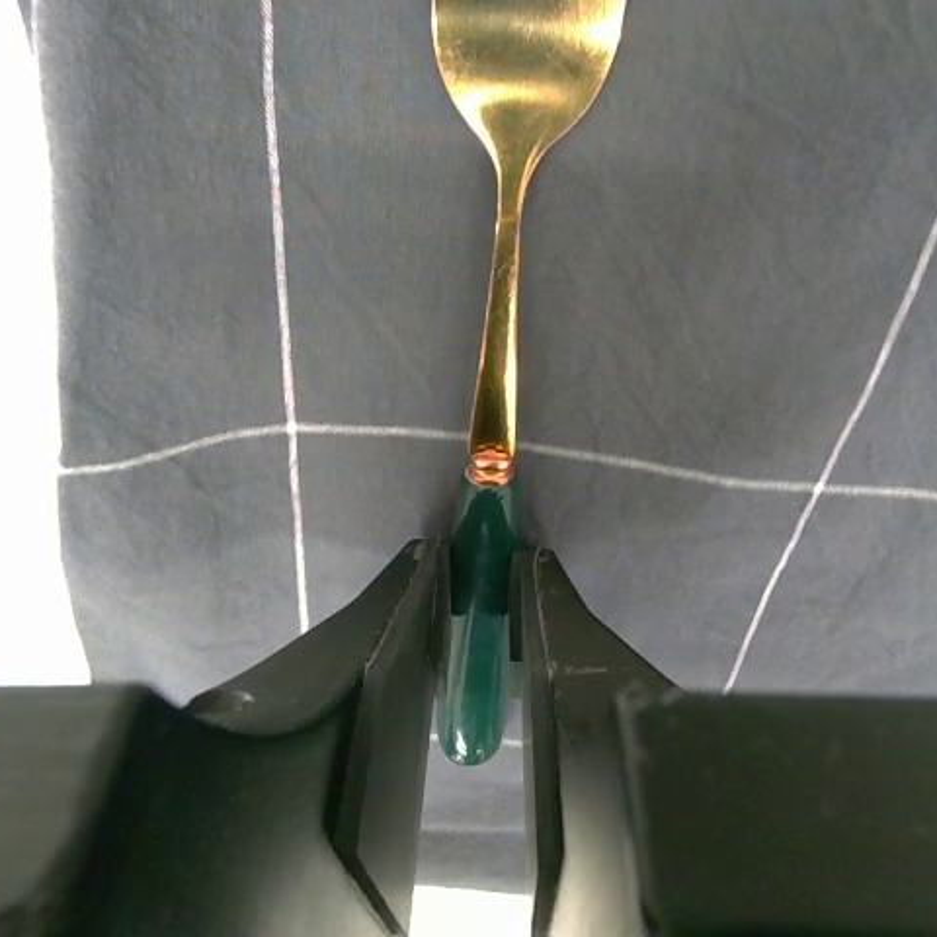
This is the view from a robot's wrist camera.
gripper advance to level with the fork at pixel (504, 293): 1.4 cm
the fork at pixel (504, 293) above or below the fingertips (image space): above
